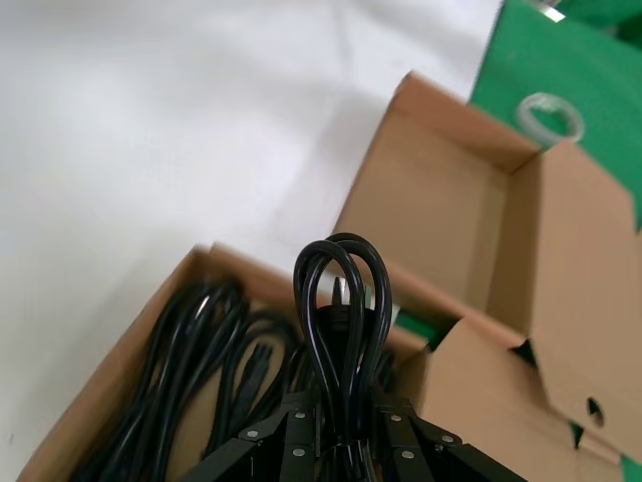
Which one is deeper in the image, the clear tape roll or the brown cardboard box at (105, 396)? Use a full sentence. Between the brown cardboard box at (105, 396) and the clear tape roll, the object deeper in the scene is the clear tape roll.
